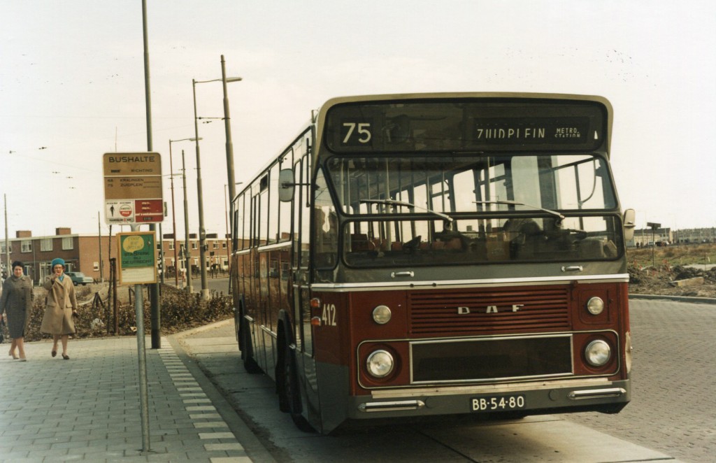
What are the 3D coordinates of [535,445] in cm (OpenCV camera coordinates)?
(161, 194, 823)

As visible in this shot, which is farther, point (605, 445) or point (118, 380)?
point (118, 380)

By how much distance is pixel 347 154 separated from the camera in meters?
7.37

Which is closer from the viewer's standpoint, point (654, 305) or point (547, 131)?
point (547, 131)

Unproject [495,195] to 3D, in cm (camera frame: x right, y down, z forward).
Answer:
(111, -29, 734)

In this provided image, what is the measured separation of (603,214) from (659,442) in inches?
89.0

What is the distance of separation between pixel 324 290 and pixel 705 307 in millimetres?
20114

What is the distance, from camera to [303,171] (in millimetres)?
8320

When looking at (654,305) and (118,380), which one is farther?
(654,305)

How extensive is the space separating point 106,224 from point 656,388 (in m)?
6.98

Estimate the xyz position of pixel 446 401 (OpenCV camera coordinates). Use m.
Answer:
(0.68, 1.31, 6.98)

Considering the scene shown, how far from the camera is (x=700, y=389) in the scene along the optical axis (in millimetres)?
11219

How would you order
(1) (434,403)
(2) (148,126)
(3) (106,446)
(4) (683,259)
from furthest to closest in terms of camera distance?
1. (4) (683,259)
2. (2) (148,126)
3. (3) (106,446)
4. (1) (434,403)

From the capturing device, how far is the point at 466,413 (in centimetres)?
702

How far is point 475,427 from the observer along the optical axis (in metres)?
9.14

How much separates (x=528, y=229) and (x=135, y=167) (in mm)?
3723

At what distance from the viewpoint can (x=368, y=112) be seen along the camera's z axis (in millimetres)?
7418

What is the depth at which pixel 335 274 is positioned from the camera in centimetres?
718

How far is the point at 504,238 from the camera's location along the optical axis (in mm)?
7301

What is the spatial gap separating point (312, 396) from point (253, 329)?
5674 millimetres

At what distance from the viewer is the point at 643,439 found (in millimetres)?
8344

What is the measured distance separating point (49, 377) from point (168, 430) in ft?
18.7

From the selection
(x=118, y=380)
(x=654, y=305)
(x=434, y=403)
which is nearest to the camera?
(x=434, y=403)
